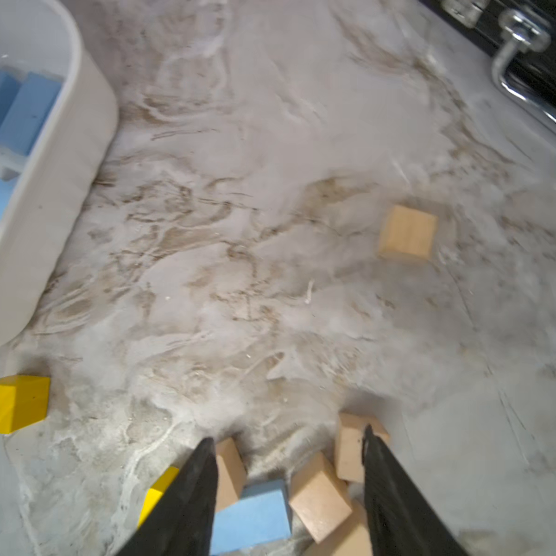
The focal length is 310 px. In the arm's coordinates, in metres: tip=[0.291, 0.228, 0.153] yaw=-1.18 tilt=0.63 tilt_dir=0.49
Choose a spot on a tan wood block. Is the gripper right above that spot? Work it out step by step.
Tan wood block: at (318, 501)
Going straight down, the gripper lands at: (306, 381)
Gap right in the image: about 0.008 m
Gap up in the image: about -0.063 m
Image right, in the arm's axes = (cos(yaw), sin(yaw)) = (cos(-1.18), sin(-1.18)) = (0.381, -0.925)
Image up, in the arm's axes = (-sin(yaw), cos(yaw)) = (0.925, 0.381)
Move = gap right * image right + gap up * image up = 0.008 * (0.381, -0.925) + (-0.063) * (0.925, 0.381) = (-0.055, -0.031) m
Target = tip + move = (0.291, 0.228) + (-0.055, -0.031) = (0.236, 0.197) m
Length of the move = sqrt((-0.055)^2 + (-0.031)^2) = 0.063 m
Lined up (within 0.02 m)? 0.063 >= 0.02, so no
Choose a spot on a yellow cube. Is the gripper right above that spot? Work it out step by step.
Yellow cube: at (12, 398)
Going straight down, the gripper lands at: (306, 381)
Gap right in the image: about -0.199 m
Gap up in the image: about -0.010 m
Image right, in the arm's axes = (cos(yaw), sin(yaw)) = (cos(-1.18), sin(-1.18)) = (0.381, -0.925)
Image up, in the arm's axes = (-sin(yaw), cos(yaw)) = (0.925, 0.381)
Move = gap right * image right + gap up * image up = -0.199 * (0.381, -0.925) + (-0.010) * (0.925, 0.381) = (-0.085, 0.180) m
Target = tip + move = (0.291, 0.228) + (-0.085, 0.180) = (0.206, 0.408) m
Length of the move = sqrt((-0.085)^2 + 0.180^2) = 0.199 m
Lined up (within 0.02 m)? 0.199 >= 0.02, so no
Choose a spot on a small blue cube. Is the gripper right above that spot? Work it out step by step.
Small blue cube: at (34, 103)
Going straight down, the gripper lands at: (306, 381)
Gap right in the image: about -0.218 m
Gap up in the image: about 0.201 m
Image right, in the arm's axes = (cos(yaw), sin(yaw)) = (cos(-1.18), sin(-1.18)) = (0.381, -0.925)
Image up, in the arm's axes = (-sin(yaw), cos(yaw)) = (0.925, 0.381)
Move = gap right * image right + gap up * image up = -0.218 * (0.381, -0.925) + 0.201 * (0.925, 0.381) = (0.103, 0.278) m
Target = tip + move = (0.291, 0.228) + (0.103, 0.278) = (0.394, 0.506) m
Length of the move = sqrt(0.103^2 + 0.278^2) = 0.296 m
Lined up (within 0.02 m)? 0.296 >= 0.02, so no
